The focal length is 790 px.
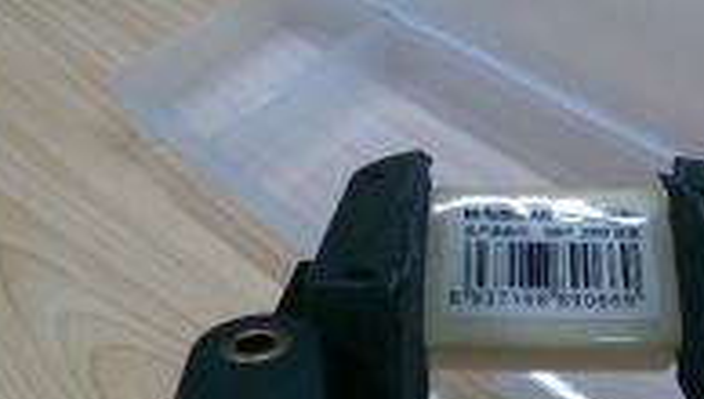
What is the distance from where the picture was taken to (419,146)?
232 mm

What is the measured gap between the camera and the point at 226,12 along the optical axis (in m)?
0.25

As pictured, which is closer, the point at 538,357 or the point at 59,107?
the point at 538,357

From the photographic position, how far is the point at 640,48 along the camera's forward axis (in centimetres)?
20.2

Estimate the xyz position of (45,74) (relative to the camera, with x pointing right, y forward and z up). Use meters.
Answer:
(-0.097, 0.272, 0.040)

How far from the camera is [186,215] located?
225mm

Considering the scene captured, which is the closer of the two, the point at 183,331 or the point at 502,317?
the point at 502,317

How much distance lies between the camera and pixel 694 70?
0.636 ft

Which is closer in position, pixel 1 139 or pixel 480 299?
pixel 480 299

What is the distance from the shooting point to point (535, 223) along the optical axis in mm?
97

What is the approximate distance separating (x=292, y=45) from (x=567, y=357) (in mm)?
195

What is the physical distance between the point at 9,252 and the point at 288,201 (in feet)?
0.24

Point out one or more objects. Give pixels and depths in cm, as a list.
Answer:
- barcode label [553, 273]: 9.3 cm

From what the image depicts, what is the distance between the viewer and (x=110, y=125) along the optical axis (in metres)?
0.25

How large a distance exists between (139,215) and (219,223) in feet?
0.07

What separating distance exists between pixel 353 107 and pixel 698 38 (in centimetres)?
10.3

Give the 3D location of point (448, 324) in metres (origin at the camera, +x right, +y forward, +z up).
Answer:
(0.011, 0.092, -0.015)

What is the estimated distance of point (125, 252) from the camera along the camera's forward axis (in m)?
0.22
